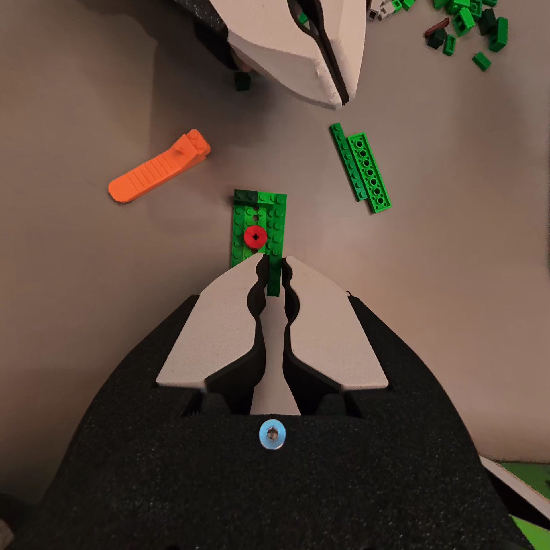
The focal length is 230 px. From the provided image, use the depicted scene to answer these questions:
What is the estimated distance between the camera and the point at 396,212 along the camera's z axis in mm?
194

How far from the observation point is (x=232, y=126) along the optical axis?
17.3cm

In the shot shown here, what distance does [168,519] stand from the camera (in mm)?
39

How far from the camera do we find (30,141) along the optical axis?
15.0cm

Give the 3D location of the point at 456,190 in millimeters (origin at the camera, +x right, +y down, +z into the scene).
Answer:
(161, -74, 204)

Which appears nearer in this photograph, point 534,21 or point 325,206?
point 325,206

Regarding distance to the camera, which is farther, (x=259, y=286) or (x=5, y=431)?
(x=5, y=431)

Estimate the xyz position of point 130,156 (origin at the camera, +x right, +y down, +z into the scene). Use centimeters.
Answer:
(-10.0, -8.3, 16.1)

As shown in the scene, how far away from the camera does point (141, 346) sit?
72 mm

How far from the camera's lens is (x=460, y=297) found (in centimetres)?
20.1

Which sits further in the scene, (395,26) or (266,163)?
(395,26)

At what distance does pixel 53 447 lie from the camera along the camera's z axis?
14.6 centimetres

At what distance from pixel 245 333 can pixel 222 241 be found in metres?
0.105

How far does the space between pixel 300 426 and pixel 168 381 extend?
0.037m

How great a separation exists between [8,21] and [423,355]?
1.248 ft

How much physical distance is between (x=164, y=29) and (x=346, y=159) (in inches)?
6.39

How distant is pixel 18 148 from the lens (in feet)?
0.490
